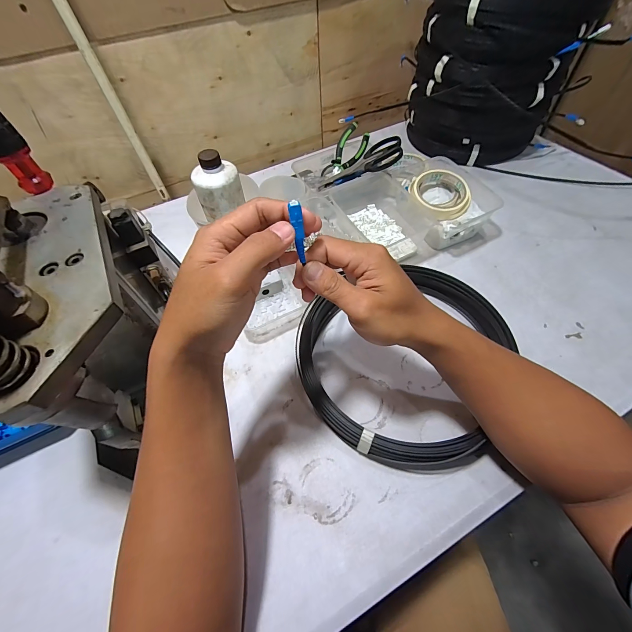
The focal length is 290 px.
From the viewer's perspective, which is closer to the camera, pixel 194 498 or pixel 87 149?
pixel 194 498

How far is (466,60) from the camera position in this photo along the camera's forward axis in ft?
1.68

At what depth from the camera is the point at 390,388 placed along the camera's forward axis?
39.4 cm

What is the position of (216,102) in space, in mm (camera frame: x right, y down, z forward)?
(-225, -483, 667)

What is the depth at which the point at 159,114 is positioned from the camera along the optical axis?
0.63 meters

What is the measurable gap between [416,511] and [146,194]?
2.780ft

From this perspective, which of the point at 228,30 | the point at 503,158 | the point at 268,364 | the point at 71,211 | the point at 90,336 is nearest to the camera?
the point at 90,336

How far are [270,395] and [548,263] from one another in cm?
49.9

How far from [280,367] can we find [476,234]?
1.398 feet

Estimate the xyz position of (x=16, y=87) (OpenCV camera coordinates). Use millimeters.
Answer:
(-517, -393, 508)

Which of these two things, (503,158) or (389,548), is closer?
(389,548)

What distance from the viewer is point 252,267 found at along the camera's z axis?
190 millimetres

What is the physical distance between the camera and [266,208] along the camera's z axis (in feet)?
0.71

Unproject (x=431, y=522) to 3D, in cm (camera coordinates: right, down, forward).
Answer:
(11.9, 21.2, 30.4)

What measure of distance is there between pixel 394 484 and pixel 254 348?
0.26m

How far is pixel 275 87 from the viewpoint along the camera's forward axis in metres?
0.70

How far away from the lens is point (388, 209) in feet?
1.98

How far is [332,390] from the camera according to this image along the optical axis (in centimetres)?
39.6

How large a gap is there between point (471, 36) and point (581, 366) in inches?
21.48

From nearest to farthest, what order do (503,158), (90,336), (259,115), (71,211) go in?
(90,336)
(71,211)
(503,158)
(259,115)

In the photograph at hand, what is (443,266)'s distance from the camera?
509 mm

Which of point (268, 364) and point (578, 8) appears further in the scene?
point (578, 8)

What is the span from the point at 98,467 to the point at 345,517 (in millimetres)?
299
